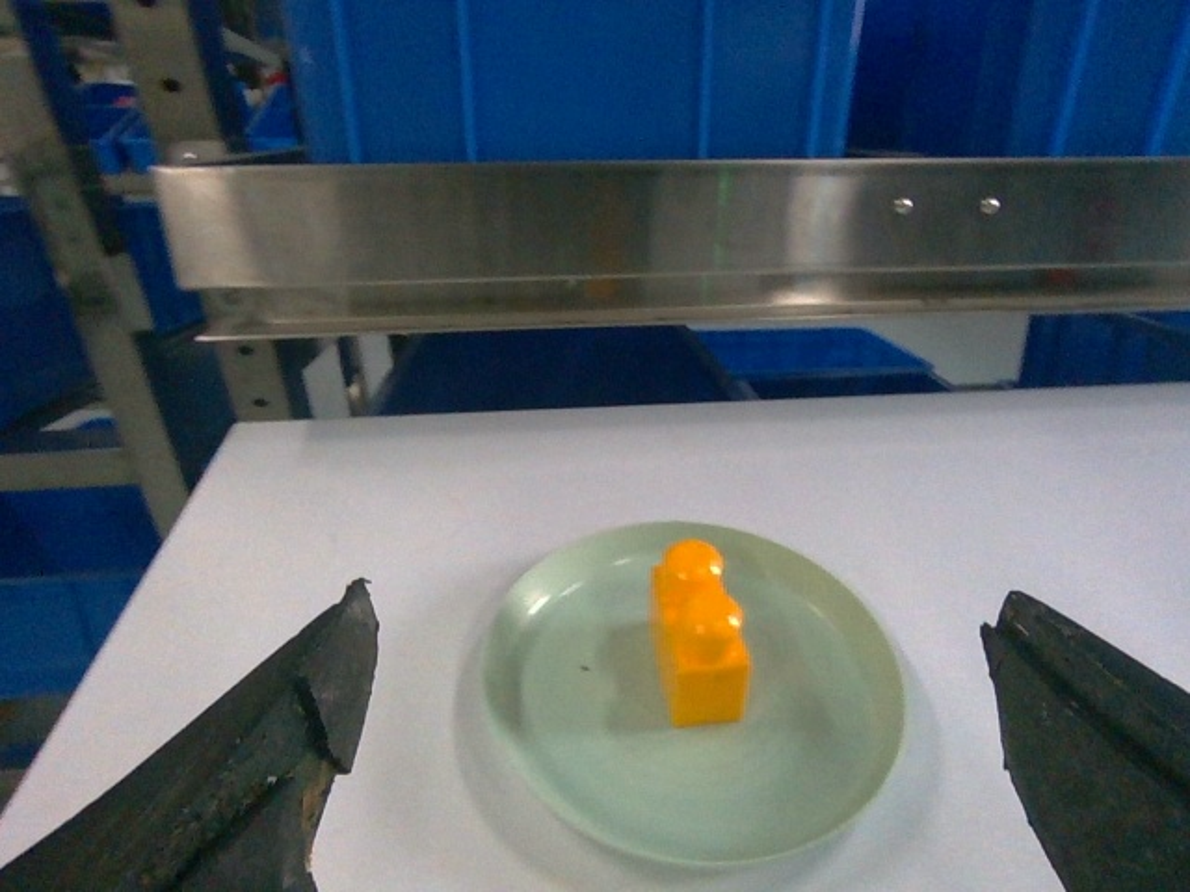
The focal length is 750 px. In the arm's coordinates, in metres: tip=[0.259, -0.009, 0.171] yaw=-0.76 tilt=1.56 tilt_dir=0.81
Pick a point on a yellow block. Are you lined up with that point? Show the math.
Yellow block: at (701, 634)
Spot straight below the gripper: below the image
Error right in the image: about 0.027 m
Error up in the image: about 0.140 m
Image right, in the arm's axes = (cos(yaw), sin(yaw)) = (cos(-0.76), sin(-0.76)) = (0.725, -0.689)
Image up, in the arm's axes = (-sin(yaw), cos(yaw)) = (0.689, 0.725)
Move = error right * image right + error up * image up = 0.027 * (0.725, -0.689) + 0.140 * (0.689, 0.725) = (0.116, 0.083) m
New position = tip + move = (0.259, -0.009) + (0.116, 0.083) = (0.375, 0.074) m
Distance to move = sqrt(0.116^2 + 0.083^2) = 0.143 m
Lined up (within 0.02 m)? 0.143 >= 0.02, so no
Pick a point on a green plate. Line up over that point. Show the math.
Green plate: at (595, 725)
Spot straight below the gripper: below the image
Error right in the image: about -0.014 m
Error up in the image: about 0.137 m
Image right, in the arm's axes = (cos(yaw), sin(yaw)) = (cos(-0.76), sin(-0.76)) = (0.725, -0.689)
Image up, in the arm's axes = (-sin(yaw), cos(yaw)) = (0.689, 0.725)
Move = error right * image right + error up * image up = -0.014 * (0.725, -0.689) + 0.137 * (0.689, 0.725) = (0.084, 0.109) m
New position = tip + move = (0.259, -0.009) + (0.084, 0.109) = (0.343, 0.100) m
Distance to move = sqrt(0.084^2 + 0.109^2) = 0.138 m
Lined up to begin with (within 0.02 m)? 0.138 >= 0.02, so no
